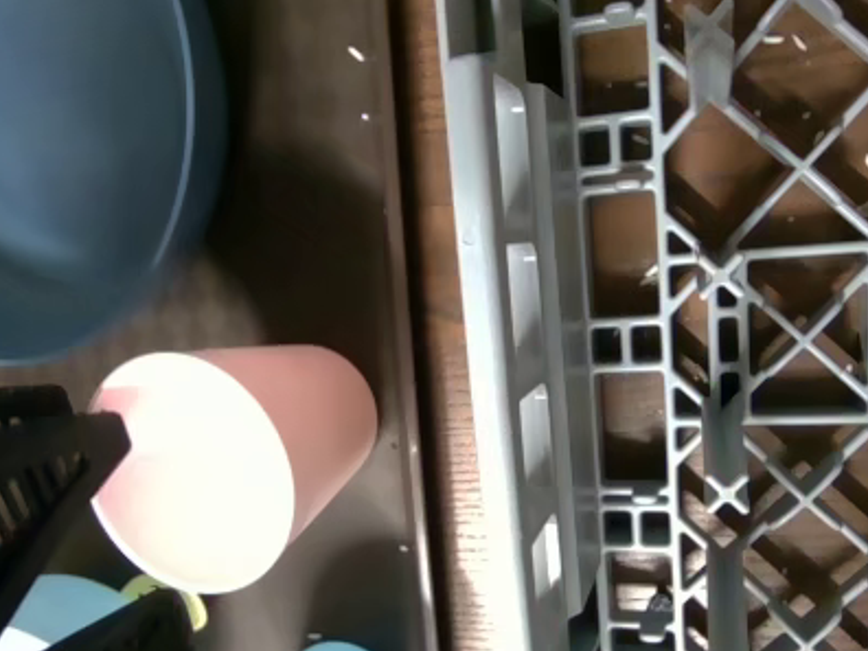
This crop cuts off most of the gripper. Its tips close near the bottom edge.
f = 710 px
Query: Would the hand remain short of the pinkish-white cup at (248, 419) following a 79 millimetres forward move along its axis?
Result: yes
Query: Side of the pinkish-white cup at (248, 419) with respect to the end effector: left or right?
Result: left
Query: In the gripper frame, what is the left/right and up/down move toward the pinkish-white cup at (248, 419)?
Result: 79 millimetres left, 24 millimetres down
